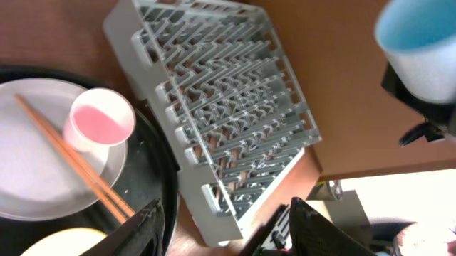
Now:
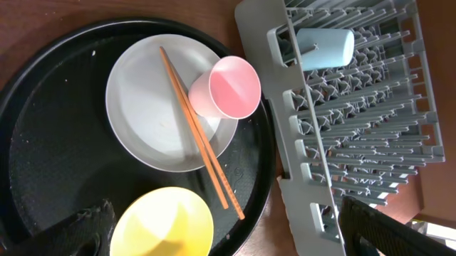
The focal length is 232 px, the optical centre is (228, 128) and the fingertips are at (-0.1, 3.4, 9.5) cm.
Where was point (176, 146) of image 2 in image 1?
[61, 190]
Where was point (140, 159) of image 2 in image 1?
[19, 216]
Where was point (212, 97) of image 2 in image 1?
[79, 132]
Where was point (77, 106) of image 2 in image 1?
out of view
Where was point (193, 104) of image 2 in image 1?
[72, 143]
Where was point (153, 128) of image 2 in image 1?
[29, 179]
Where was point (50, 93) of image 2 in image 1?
out of view
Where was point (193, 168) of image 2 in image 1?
[87, 204]
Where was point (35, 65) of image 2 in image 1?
out of view
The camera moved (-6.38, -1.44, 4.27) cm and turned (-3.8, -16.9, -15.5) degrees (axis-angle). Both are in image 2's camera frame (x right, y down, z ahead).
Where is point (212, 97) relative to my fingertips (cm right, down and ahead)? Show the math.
In image 1: (79, 132)
Lens distortion: small
Corrected for the turn = (79, 132) rotated by (3.8, 16.9, 15.5) degrees = (167, 90)
Parallax in x = 167 − 212 = -45 px
Pixels from centre = 167 − 228 = -61 px
Depth = (focal length × move right − pixels from centre × move ahead) / parallax = (232 × (-6.38) − (-61) × 4.27) / (-45) = (-1480.16 − (-260.47)) / (-45) = -1219.69 / (-45) = 27.1 cm
Right of the camera = (x − centre x) × depth / focal length = (212 − 228) × 27.1 / 232 = -1.9 cm
Down from the camera = (y − centre y) × depth / focal length = (97 − 128) × 27.1 / 232 = -3.6 cm
Offset = (right, down, depth) − fingertips = (-1.9, -3.6, 27.1) − (-0.1, 3.4, 9.5) = (-1.8, -7.0, 17.6) cm
If I closed now, would that point be between the fingertips? no
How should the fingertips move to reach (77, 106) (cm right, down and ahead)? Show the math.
In image 1: out of view, so can't triangulate
Estimated depth ≈ 26.8 cm
Right of the camera ≈ -17.7 cm
Down from the camera ≈ -2.6 cm
Offset = (right, down, depth) − fingertips = (-17.7, -2.6, 26.8) − (-0.1, 3.4, 9.5) = (-17.6, -6.0, 17.3) cm
If I closed now, would that point be between the fingertips? no
